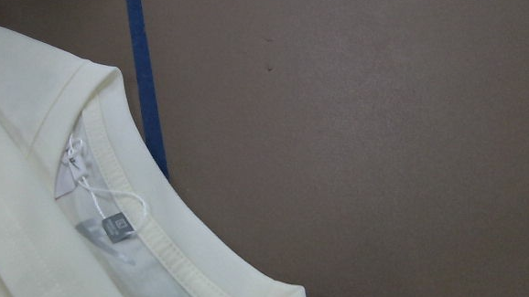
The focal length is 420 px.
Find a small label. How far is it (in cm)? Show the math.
Pixel: (120, 225)
Opposite edges: (106, 234), (128, 221)
Size in the image = sqrt((128 - 106)^2 + (234 - 221)^2) = 26 px
Real size ≈ 1.3 cm
Distance from the camera = focal length * real size / size in the image = 420 * 1.3 / 26 = 21.0 cm
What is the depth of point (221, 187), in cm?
22.6
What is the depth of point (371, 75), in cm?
23.9
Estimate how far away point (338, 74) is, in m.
0.24
